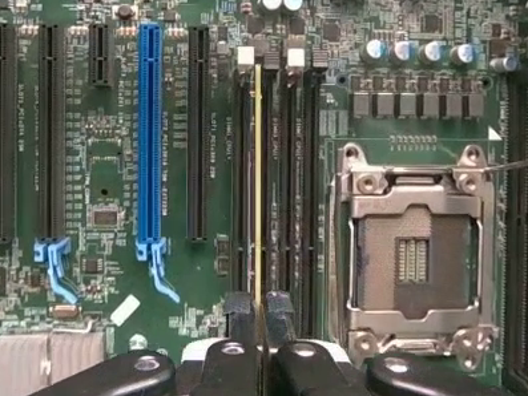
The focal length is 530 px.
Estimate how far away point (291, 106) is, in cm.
22.5
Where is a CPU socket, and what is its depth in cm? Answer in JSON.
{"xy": [418, 255], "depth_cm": 23.2}
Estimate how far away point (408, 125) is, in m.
0.232
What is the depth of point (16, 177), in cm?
22.0
